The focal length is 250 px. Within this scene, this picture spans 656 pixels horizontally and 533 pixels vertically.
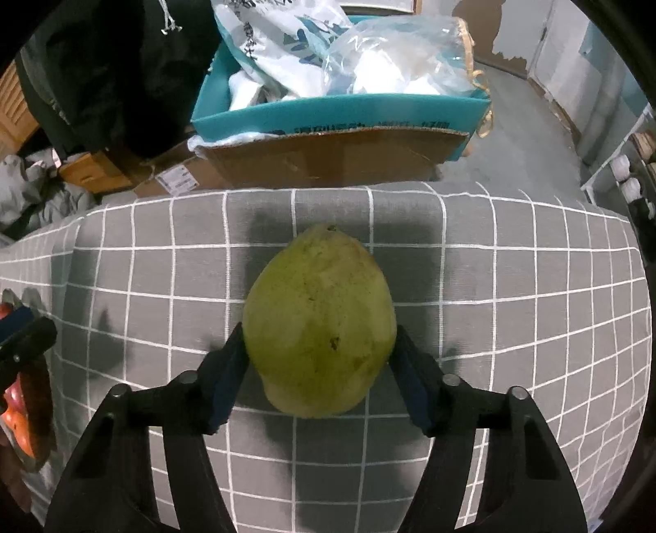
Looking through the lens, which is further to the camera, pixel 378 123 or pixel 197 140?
pixel 197 140

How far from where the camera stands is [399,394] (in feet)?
0.401

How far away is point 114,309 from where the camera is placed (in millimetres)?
138

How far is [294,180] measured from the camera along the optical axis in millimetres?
333

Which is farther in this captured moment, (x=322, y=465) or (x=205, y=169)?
(x=205, y=169)

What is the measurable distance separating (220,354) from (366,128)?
0.847 ft

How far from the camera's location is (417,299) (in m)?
0.130

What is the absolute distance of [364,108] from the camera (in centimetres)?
21.9

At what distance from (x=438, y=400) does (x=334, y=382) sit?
0.115ft

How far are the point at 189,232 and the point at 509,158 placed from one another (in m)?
0.908

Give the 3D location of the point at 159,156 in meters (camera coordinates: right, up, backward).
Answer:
(-0.426, 0.292, -0.540)

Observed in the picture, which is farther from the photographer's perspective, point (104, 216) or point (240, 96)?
point (240, 96)

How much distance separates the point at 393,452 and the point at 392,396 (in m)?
0.037

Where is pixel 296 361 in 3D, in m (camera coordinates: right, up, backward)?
(-0.007, -0.031, -0.076)

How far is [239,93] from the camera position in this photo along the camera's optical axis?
0.274 metres

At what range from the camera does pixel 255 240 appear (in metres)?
0.138

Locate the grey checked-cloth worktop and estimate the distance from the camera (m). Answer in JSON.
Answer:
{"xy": [513, 328], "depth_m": 0.121}

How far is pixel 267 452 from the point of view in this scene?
0.116 m

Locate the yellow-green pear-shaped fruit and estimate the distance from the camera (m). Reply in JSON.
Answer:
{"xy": [320, 320], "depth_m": 0.076}
